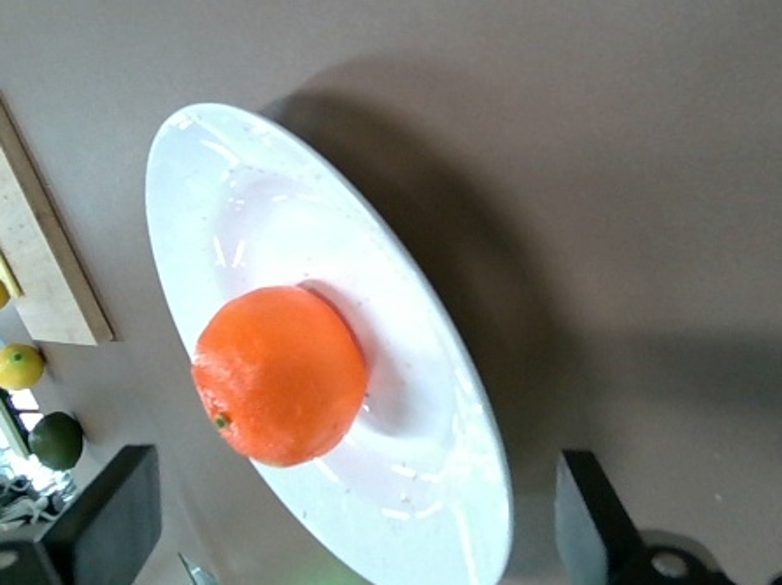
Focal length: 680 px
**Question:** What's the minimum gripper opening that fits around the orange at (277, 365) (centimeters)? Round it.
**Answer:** 6 cm

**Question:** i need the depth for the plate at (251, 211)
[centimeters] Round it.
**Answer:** 29 cm

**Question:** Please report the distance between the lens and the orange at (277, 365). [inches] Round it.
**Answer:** 10 in

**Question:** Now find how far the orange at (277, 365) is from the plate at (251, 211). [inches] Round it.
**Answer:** 3 in

